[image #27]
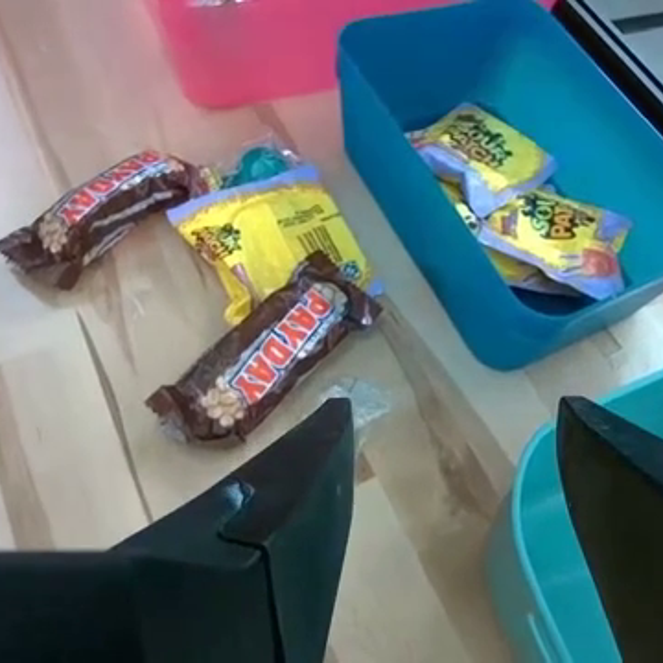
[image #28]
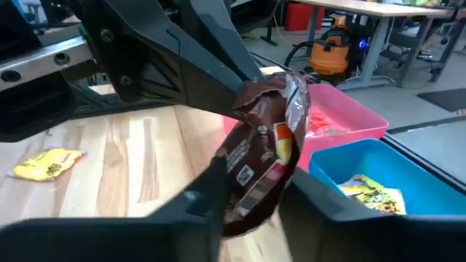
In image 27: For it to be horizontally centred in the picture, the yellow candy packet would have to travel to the left.
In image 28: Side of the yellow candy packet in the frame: left.
